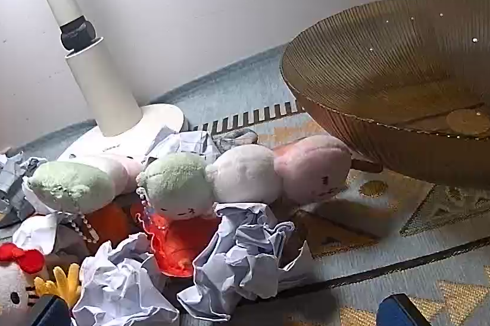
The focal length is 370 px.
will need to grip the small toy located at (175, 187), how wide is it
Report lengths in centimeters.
Approx. 3.6 centimeters
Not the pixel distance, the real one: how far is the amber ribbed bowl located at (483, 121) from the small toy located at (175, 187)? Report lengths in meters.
Approx. 0.227 meters
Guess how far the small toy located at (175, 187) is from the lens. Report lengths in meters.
Approx. 0.179 meters
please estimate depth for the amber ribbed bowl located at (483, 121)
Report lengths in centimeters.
Approx. 21.9 centimeters
